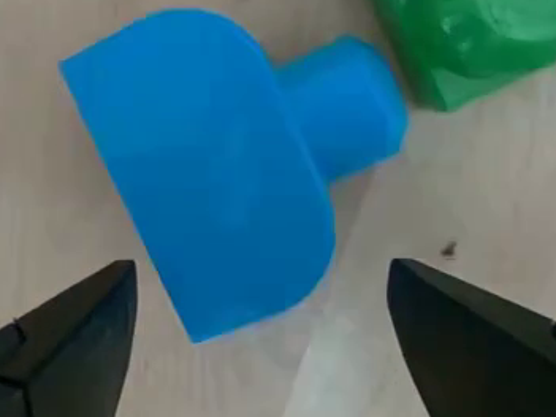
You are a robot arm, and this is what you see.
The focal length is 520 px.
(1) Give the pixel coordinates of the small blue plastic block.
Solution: (201,165)
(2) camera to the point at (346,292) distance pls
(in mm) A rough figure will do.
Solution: 134 mm
